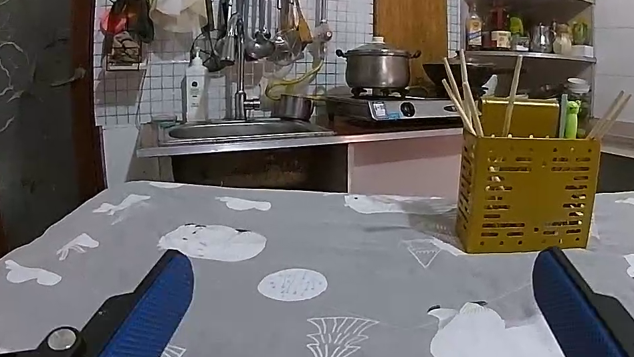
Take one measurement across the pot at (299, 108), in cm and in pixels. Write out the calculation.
Physical size ≈ 16.6 cm
Edge pixels: (273, 105), (313, 109)
Size in the image = sqrt((313 - 273)^2 + (109 - 105)^2) = 40 px
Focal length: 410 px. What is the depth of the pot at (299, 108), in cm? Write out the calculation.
Distance = focal length * physical size / size in the image = 410 * 16.6 / 40 = 170.2 cm
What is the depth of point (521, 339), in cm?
26.6
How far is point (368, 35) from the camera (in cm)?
188.7
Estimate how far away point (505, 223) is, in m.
0.43
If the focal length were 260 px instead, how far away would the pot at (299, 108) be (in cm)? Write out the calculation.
Distance = focal length * physical size / size in the image = 260 * 16.6 / 40 = 107.9 cm
